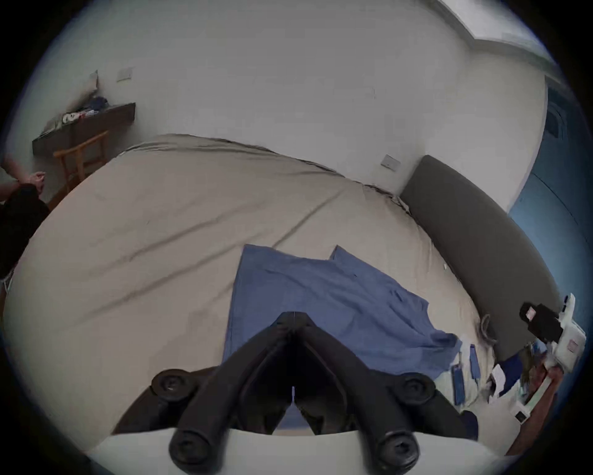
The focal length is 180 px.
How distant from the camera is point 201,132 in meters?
0.91

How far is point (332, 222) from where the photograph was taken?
0.64m

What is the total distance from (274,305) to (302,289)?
0.08m

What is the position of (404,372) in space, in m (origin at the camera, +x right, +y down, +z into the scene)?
(0.255, 0.316, 0.282)

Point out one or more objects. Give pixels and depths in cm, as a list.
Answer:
- shirt (321, 295): 38.3 cm

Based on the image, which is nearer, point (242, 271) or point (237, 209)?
point (242, 271)

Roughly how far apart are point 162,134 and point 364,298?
139.9 cm

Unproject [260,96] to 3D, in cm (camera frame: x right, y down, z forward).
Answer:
(-21.9, -84.7, 81.5)

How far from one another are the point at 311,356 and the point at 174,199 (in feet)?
1.84

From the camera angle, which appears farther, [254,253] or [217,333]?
[254,253]

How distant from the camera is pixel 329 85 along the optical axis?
2.606 feet

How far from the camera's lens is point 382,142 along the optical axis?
1.06m

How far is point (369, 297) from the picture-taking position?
42.2cm

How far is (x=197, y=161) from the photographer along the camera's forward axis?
66.3 centimetres

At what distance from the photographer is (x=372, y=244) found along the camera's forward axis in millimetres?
635

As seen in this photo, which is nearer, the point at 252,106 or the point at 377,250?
the point at 377,250

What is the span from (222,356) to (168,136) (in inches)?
48.18

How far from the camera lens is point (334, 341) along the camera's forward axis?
76mm
